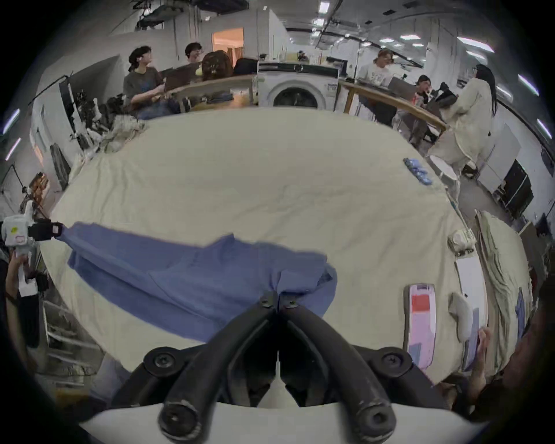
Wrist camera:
Range to the spot at pixel (x=316, y=147)? Report lengths in m. Digits only.
0.471

Estimate how far from the lens the spot at pixel (x=240, y=326) is. Report lengths in m. Digits only.
0.069

which one closer to camera, the spot at pixel (x=214, y=215) or the spot at pixel (x=249, y=183)?
spot at pixel (x=214, y=215)

Find the distance between the spot at pixel (x=167, y=341) and the spot at pixel (x=295, y=216). Report lengths in m. Digits only.
0.314

